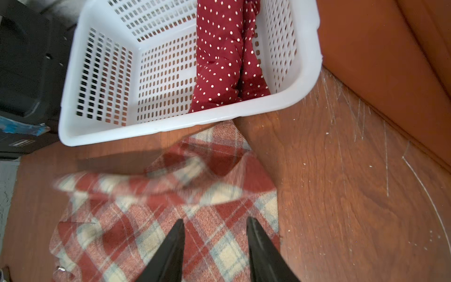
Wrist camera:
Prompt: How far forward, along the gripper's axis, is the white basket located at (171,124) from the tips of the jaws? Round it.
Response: 10 cm

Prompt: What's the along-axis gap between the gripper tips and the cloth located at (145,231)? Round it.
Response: 11 cm

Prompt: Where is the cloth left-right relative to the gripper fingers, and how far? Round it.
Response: left 13 cm

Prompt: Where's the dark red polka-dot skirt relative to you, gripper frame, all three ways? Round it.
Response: left 0 cm, up 8 cm, forward 18 cm

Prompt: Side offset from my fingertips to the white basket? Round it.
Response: left 6 cm

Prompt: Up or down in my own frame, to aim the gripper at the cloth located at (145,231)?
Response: down

